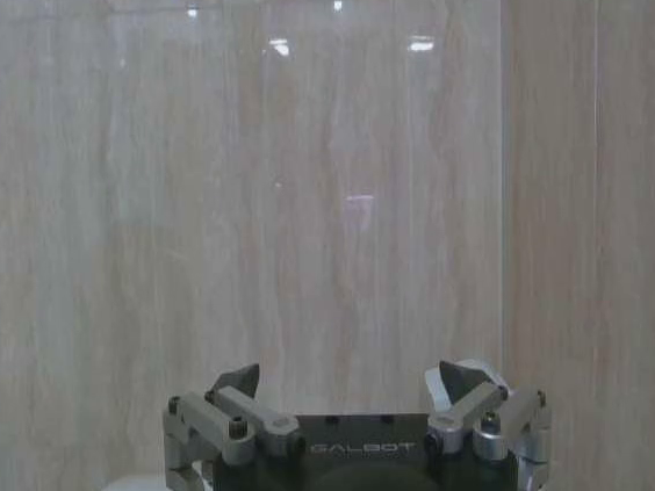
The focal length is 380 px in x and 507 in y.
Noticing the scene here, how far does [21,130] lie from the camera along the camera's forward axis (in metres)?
0.70

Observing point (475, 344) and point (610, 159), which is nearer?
point (610, 159)

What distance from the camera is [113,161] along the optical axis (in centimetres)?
68.6

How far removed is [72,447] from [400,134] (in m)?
0.75

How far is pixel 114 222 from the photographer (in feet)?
2.26

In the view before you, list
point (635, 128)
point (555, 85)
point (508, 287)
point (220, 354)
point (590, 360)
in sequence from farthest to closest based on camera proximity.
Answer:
point (220, 354) > point (508, 287) > point (555, 85) > point (590, 360) > point (635, 128)

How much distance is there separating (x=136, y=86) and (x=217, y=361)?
1.300 ft

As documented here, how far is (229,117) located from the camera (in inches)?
26.46

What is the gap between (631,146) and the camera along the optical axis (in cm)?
36.6

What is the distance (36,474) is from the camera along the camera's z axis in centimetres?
71.2

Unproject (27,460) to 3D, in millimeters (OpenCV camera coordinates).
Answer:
(-569, 306, 712)

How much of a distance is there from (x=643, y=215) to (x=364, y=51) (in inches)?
17.83

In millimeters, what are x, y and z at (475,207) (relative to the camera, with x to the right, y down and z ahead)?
(260, -51, 658)

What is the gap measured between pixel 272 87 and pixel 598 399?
584 mm

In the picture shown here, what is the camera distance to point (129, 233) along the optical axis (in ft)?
2.26

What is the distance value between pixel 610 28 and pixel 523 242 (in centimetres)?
25.2

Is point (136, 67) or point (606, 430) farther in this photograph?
point (136, 67)

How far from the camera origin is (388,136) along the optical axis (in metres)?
0.66

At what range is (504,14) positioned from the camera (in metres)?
0.64

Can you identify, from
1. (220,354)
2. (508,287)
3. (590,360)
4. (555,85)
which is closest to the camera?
(590,360)

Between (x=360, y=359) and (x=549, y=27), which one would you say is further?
(x=360, y=359)

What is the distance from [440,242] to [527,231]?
143 millimetres

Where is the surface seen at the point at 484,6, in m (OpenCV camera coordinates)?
(0.272, -0.310, 0.650)
